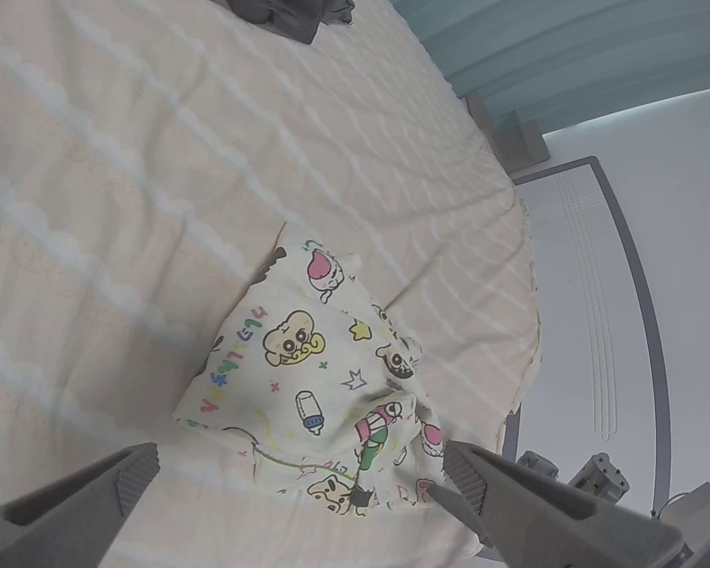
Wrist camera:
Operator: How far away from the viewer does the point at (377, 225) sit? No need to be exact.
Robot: 41 centimetres from the camera.
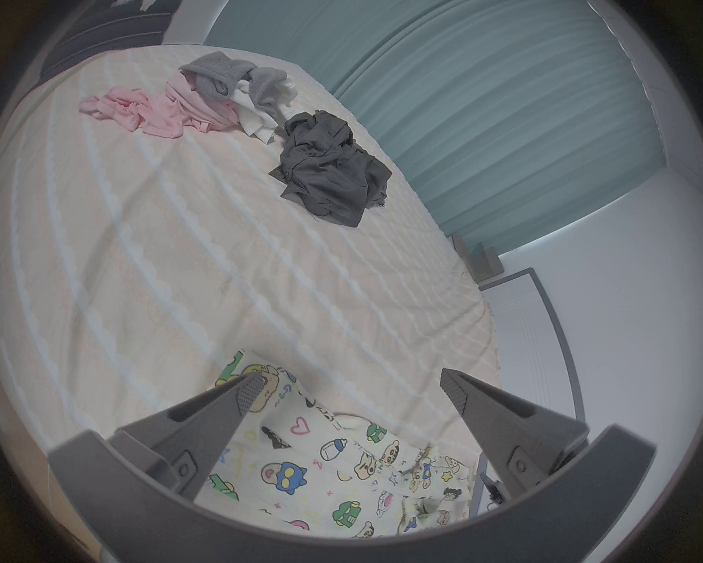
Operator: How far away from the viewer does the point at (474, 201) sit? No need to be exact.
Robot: 118 centimetres from the camera.
